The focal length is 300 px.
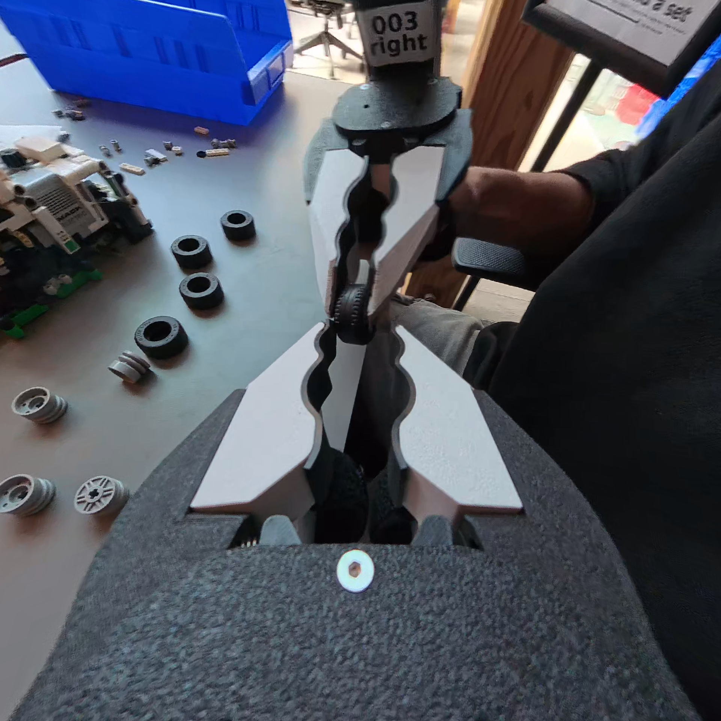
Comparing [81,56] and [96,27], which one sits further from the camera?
[81,56]

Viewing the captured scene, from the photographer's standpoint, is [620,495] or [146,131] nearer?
[620,495]

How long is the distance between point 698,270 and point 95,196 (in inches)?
16.13

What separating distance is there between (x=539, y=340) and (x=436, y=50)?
203mm

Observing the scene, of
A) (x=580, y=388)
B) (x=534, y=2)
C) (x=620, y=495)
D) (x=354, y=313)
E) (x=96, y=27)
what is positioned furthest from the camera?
(x=534, y=2)

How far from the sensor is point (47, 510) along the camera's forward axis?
159 mm

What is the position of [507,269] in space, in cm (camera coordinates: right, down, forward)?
(17.5, -10.9, 36.0)

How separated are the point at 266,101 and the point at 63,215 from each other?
381 millimetres

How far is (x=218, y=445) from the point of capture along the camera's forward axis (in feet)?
0.25

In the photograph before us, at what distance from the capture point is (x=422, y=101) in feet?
0.56

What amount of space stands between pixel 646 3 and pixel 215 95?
20.68 inches

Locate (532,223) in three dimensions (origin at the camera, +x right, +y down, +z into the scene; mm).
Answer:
(161, -128, 283)

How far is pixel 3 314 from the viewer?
0.674 feet

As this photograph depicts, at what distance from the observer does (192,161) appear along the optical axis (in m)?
0.35

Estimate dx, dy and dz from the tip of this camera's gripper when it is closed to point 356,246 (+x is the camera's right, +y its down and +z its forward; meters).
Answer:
(-0.003, -0.058, 0.039)

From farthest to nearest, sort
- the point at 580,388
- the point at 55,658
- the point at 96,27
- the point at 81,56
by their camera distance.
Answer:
the point at 81,56
the point at 96,27
the point at 580,388
the point at 55,658

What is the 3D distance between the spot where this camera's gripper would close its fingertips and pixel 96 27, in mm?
497

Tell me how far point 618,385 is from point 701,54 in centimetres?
45.2

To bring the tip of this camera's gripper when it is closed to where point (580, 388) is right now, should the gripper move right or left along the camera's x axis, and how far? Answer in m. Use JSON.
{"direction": "right", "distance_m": 0.152}

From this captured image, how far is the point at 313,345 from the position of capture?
11.6cm

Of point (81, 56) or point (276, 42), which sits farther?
point (276, 42)

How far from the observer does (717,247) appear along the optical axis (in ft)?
0.51

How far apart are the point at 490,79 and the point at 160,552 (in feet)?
2.80

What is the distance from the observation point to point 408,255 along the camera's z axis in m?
0.14

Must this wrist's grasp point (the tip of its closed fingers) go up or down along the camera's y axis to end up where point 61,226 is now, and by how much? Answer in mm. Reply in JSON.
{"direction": "up", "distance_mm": 78}

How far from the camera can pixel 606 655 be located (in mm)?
41

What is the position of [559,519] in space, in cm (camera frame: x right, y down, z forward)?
(4.0, 3.2, 6.1)
